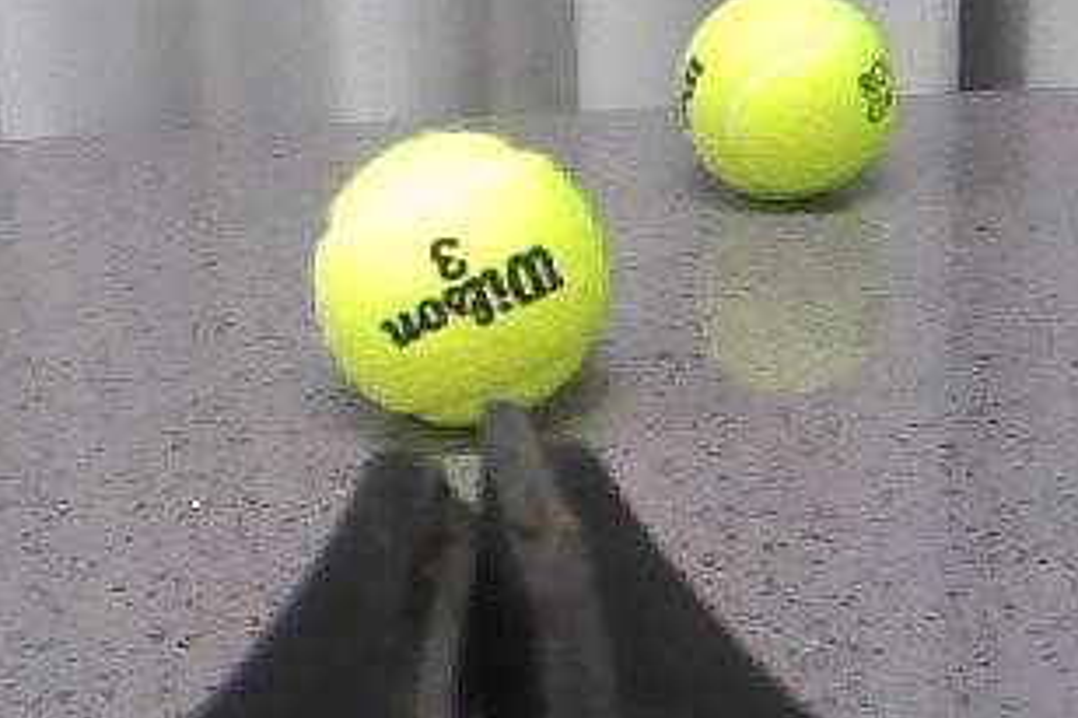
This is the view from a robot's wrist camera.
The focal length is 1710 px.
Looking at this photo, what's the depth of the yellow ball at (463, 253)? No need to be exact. Around 37 centimetres.
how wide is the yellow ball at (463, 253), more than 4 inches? No.
